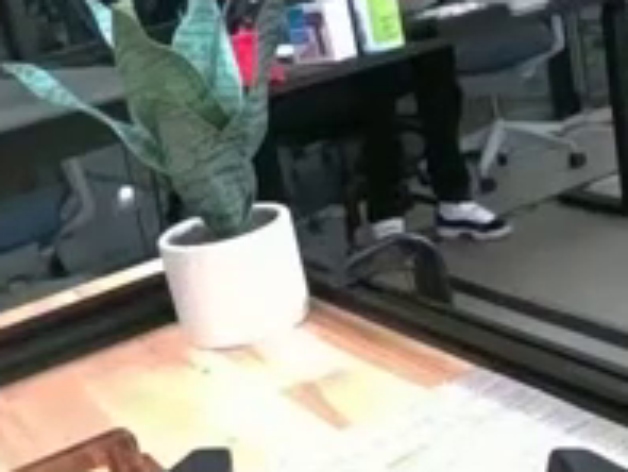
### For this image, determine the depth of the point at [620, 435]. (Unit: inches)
18.8

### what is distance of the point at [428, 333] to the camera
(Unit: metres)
0.641

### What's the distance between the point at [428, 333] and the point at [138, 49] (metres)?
0.249

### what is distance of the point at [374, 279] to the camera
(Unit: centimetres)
74.1

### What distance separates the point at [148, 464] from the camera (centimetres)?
43.8

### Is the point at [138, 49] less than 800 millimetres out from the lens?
Yes

